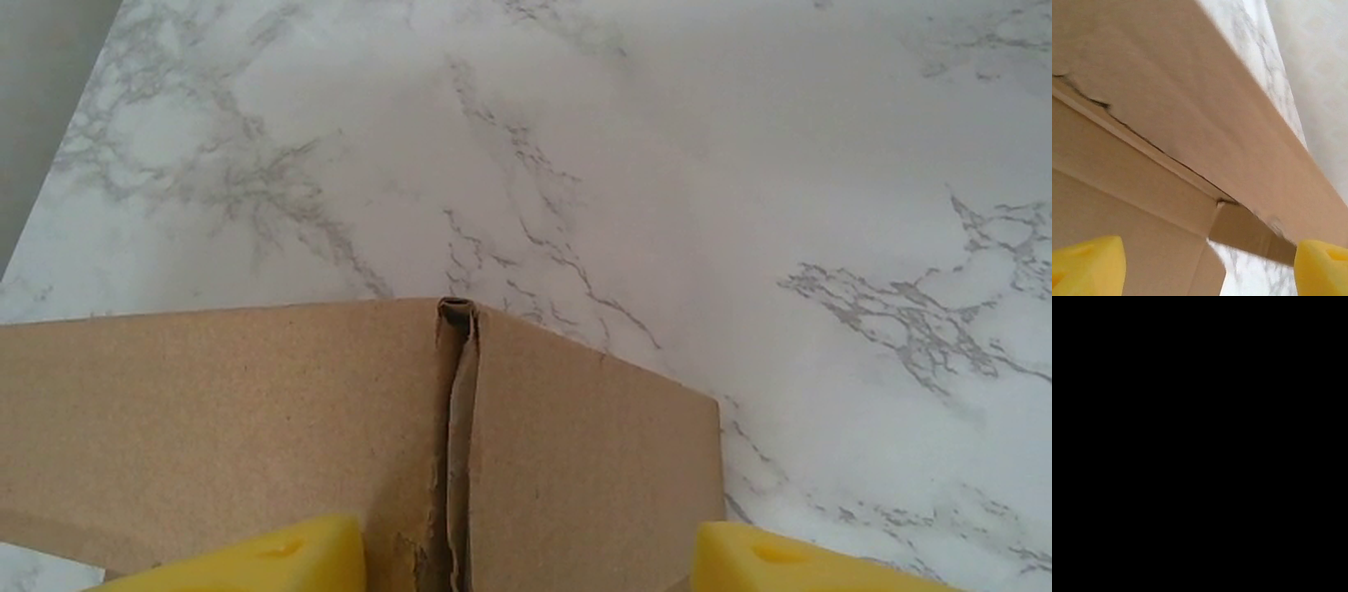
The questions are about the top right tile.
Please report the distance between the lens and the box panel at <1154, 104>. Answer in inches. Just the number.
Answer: 3.6
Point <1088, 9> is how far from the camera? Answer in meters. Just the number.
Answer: 0.075
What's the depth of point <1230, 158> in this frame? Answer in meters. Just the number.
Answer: 0.120
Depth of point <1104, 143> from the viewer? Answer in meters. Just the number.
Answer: 0.254
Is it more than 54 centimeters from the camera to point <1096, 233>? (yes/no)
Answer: no
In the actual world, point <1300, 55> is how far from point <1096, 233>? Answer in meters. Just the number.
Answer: 0.369
